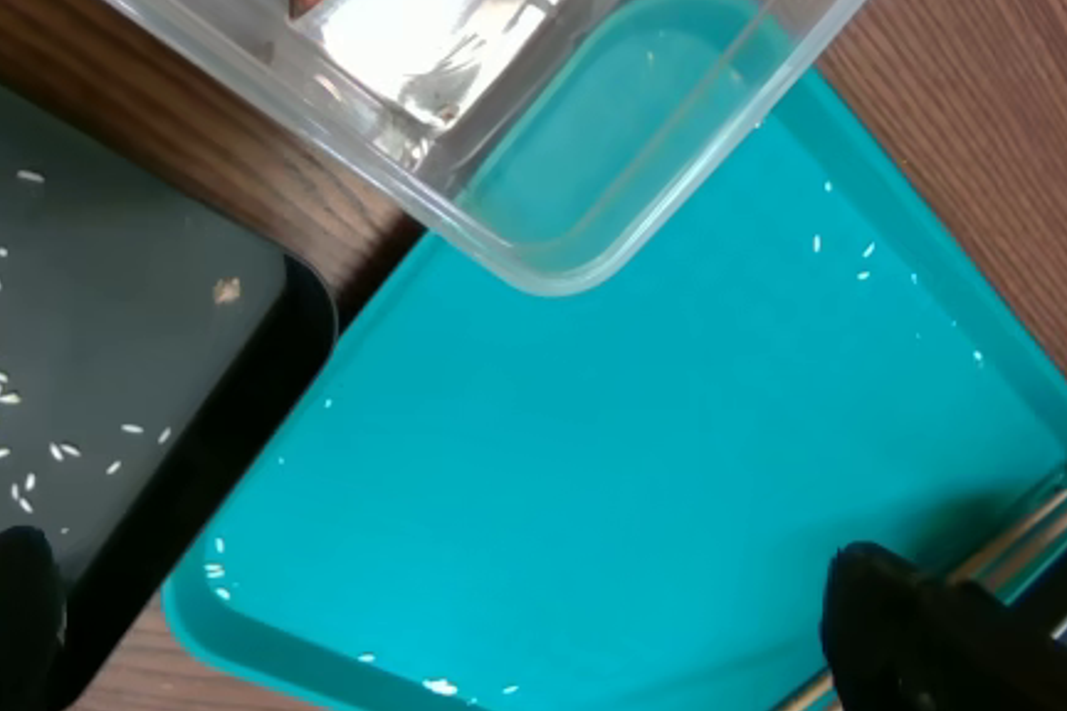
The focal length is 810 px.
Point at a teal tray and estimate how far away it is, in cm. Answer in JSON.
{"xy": [559, 487], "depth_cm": 33.1}
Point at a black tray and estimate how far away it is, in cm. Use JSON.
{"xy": [127, 349], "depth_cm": 25.5}
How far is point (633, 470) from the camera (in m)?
0.339
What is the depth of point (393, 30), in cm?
23.9
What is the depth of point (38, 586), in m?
0.091
